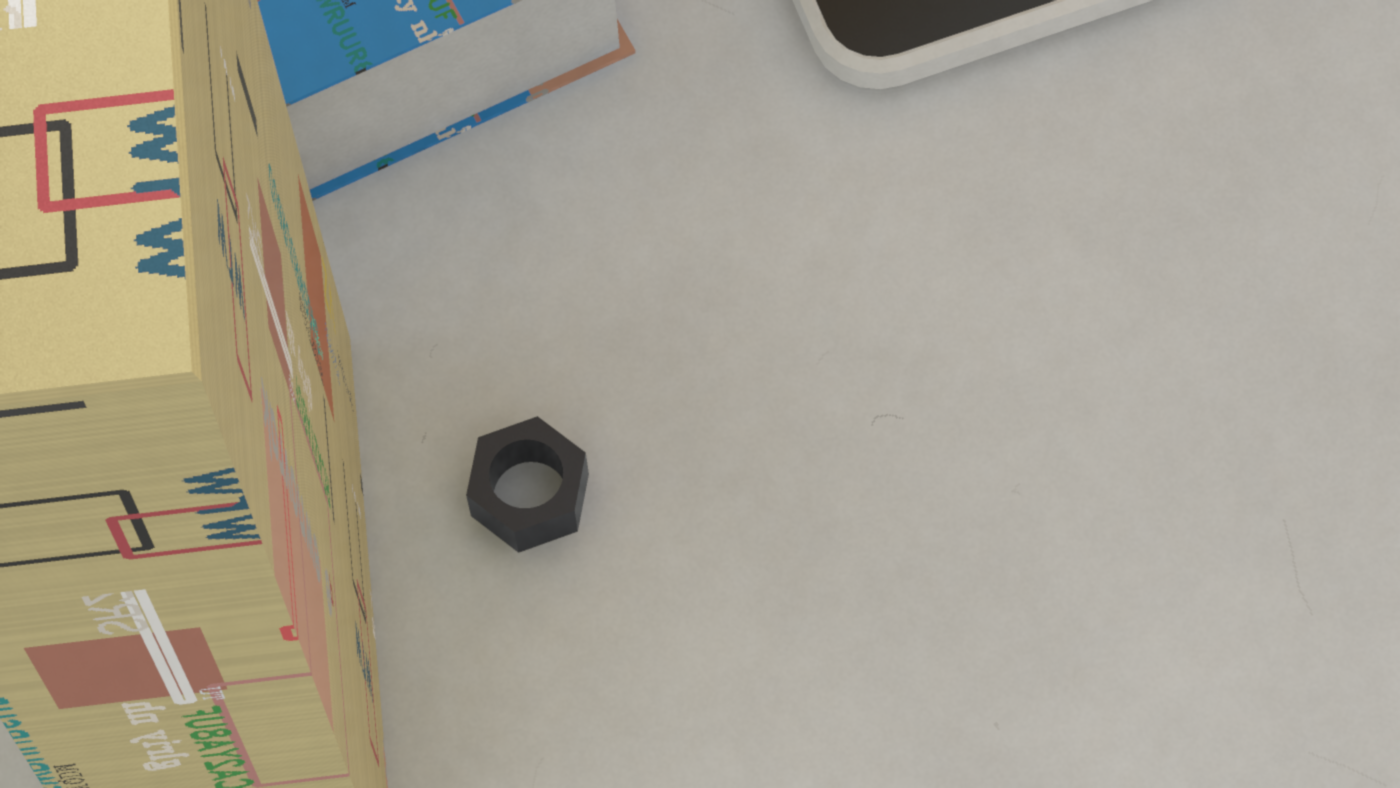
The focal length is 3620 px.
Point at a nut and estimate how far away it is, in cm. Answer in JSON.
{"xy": [515, 452], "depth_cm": 53.2}
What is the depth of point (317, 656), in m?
0.430
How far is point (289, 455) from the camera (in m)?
0.424
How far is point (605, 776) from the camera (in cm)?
51.6
